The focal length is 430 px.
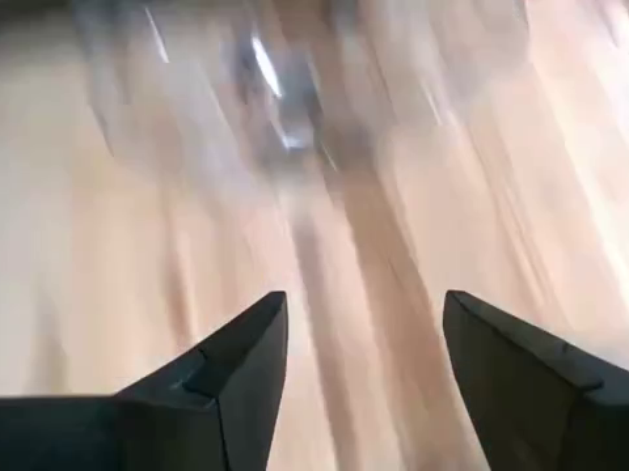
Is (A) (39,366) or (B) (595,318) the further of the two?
(A) (39,366)

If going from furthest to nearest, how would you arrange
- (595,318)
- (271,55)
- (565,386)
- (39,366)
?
(271,55)
(39,366)
(595,318)
(565,386)

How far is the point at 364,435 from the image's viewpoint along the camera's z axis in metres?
0.279

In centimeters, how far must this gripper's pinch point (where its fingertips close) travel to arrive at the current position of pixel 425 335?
19.9

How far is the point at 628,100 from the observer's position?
317 mm

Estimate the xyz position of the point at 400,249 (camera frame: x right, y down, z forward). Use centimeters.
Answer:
(6.2, 1.0, 30.7)

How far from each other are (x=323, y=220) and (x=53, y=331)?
8.57 inches

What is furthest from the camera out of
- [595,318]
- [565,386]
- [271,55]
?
[271,55]

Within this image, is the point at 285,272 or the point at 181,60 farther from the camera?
the point at 181,60

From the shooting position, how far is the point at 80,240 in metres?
0.338

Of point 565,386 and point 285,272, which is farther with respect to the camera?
point 285,272

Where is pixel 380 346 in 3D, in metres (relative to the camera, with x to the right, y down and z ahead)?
(0.046, 0.076, 0.292)

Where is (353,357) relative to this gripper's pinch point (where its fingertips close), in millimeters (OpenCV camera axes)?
(13, 65, 183)

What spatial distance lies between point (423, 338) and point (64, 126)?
1.111ft

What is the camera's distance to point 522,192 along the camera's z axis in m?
0.308

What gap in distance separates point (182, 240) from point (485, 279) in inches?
8.83

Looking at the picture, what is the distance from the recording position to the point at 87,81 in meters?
0.376

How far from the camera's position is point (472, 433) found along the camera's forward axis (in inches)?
10.71

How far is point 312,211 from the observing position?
1.057 ft

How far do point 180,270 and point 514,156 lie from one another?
26.5 cm

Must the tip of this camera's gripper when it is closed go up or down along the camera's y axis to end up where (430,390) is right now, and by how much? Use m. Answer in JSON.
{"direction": "down", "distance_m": 0.084}

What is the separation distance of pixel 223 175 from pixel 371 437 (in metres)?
0.218

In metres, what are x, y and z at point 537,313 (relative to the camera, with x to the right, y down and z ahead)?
(0.153, 0.053, 0.286)

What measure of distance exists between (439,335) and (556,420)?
23.7cm

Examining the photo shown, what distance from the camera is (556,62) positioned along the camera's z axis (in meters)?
0.332

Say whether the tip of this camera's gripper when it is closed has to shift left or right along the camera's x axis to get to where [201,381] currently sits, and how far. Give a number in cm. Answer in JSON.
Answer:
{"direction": "left", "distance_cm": 3.1}

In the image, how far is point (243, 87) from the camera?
1.166 ft
